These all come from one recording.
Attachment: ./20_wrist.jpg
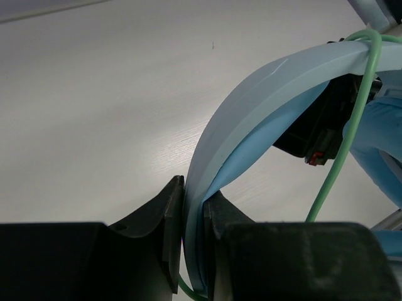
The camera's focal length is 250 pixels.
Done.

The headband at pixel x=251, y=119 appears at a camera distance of 9.4 cm.
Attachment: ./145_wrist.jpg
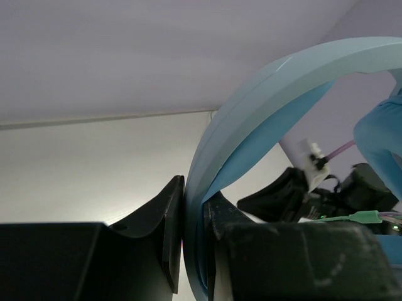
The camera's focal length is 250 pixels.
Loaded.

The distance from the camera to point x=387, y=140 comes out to 13.2 cm.
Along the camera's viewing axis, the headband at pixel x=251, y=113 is 9.2 cm out.
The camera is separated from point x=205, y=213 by 8.8 cm.
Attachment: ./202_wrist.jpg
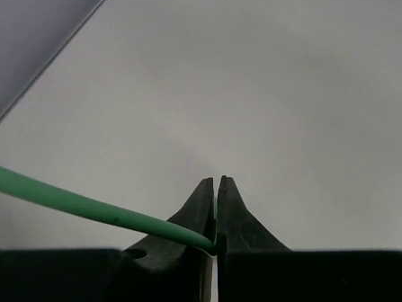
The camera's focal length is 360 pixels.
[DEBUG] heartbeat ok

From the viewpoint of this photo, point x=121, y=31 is 54.9 cm away.
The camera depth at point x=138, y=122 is 46.7 cm.
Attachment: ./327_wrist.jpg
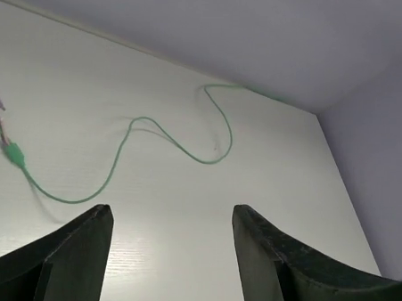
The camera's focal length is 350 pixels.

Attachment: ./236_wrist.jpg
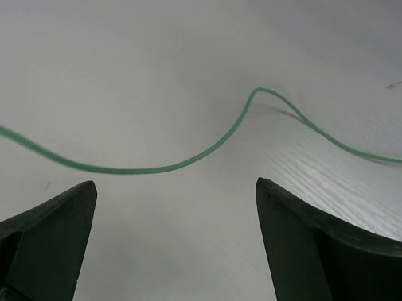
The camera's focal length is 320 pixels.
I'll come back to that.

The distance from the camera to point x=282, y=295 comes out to 11.4 cm.
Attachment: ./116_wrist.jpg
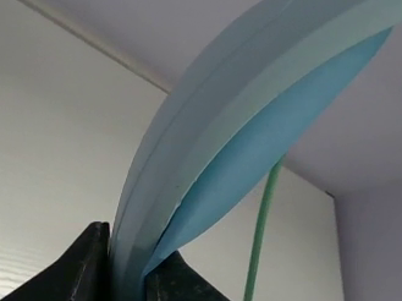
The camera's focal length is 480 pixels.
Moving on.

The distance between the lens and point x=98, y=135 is 54.9 cm.
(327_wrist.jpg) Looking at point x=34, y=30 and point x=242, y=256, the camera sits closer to point x=242, y=256.
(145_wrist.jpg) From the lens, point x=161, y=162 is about 69.4 cm away.
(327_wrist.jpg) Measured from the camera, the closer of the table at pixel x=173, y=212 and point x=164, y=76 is the table at pixel x=173, y=212.
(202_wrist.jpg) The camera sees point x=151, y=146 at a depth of 44.4 cm.
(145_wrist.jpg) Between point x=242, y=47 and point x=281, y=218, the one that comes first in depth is point x=281, y=218.
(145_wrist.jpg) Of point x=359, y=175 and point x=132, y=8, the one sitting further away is point x=132, y=8.
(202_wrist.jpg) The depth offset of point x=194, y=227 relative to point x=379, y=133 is -23.1 cm.
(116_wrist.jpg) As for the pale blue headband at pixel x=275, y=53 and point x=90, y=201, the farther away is point x=90, y=201.
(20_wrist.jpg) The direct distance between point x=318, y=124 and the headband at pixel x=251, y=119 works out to 15.7 cm.
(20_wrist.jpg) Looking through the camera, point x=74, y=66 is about 48.7 cm away.
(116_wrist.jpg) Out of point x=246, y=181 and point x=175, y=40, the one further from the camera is point x=175, y=40.
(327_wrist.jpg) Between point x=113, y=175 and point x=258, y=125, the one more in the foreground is point x=113, y=175.
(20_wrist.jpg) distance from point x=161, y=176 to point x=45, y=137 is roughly 21.9 cm
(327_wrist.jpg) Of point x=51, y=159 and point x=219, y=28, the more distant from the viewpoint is point x=219, y=28.
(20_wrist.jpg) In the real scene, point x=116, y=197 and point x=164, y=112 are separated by 18.6 cm, point to point.
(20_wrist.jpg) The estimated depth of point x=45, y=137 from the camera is 43.7 cm.
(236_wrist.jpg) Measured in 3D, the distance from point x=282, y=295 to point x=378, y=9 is 34.2 cm.
